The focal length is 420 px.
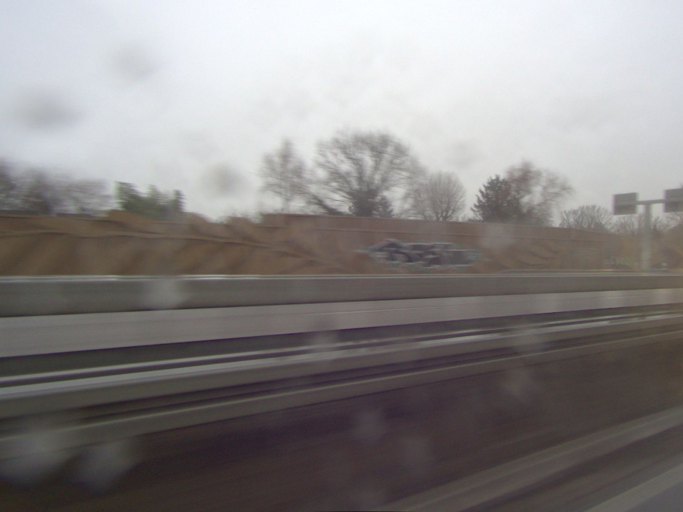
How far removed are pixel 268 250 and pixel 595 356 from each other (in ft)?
67.1

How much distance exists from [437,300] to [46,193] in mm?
48568

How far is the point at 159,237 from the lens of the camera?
22.7m

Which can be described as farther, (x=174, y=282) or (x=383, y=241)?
(x=383, y=241)

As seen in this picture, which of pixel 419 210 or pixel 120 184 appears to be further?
pixel 120 184

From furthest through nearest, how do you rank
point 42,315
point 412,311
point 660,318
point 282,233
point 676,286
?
point 282,233 → point 676,286 → point 660,318 → point 412,311 → point 42,315

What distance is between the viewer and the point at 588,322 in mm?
4784

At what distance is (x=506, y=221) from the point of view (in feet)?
143

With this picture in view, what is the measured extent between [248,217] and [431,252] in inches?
476

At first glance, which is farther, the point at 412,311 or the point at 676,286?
the point at 676,286

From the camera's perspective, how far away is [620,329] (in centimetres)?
471

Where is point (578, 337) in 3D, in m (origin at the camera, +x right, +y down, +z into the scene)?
(2.52, 0.83, 4.31)

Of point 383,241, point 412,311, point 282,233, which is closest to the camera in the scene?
point 412,311

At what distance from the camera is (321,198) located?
4051 cm

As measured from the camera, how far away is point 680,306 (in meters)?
6.25

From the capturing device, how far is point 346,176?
43810 mm

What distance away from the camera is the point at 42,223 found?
69.0 ft

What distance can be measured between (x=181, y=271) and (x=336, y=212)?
2004 centimetres

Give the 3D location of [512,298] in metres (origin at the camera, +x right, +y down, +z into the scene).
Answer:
(1.79, 0.43, 4.29)

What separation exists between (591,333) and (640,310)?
6.00 ft

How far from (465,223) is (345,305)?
41.9 metres

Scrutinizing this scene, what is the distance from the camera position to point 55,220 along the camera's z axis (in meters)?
21.2

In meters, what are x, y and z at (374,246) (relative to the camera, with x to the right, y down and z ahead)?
(2.14, -0.57, 26.74)
